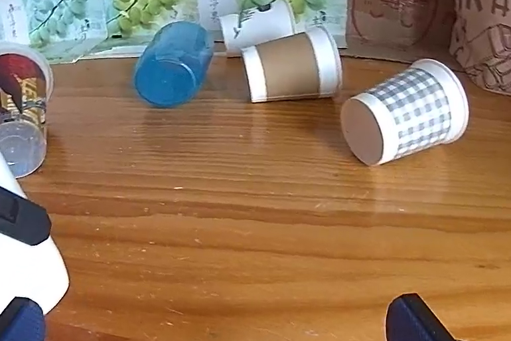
(1) Grasp planning: width of the brown paper cup near x=301, y=65? Round it.
Solution: I'd put it at 6 centimeters.
(2) depth from camera for the white cup near x=415, y=110
Round it.
Solution: It's roughly 26 centimeters from the lens.
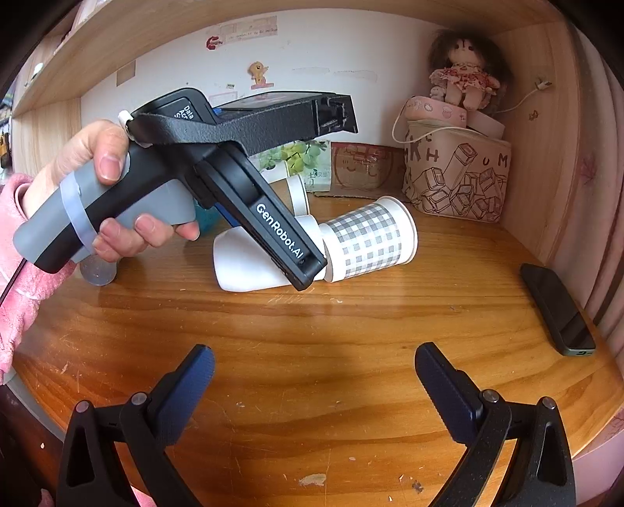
(3) Grasp planning: width of the white cup near x=375, y=236? Round it.
Solution: I'd put it at 6 centimeters.
(4) depth from camera for the white cup near x=375, y=236
Round it.
Solution: It's roughly 20 centimeters from the lens.
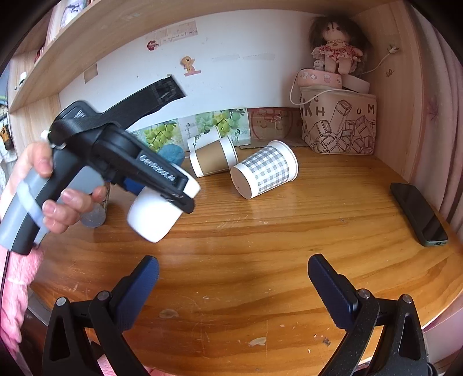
(5) Grasp planning: width of the large printed cup near x=216, y=157? Round it.
Solution: I'd put it at 6 centimeters.
(6) depth from camera for the white cup near x=274, y=166
Round it.
Solution: It's roughly 23 centimeters from the lens.
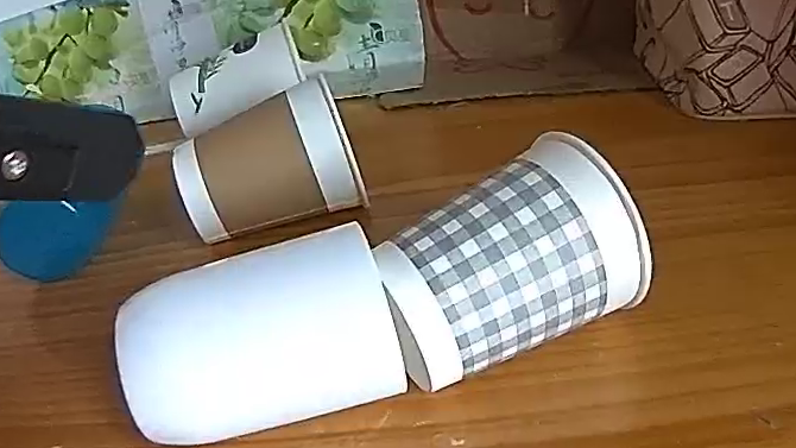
(7) depth from camera for the large printed cup near x=543, y=250
Round it.
Solution: It's roughly 23 centimeters from the lens.
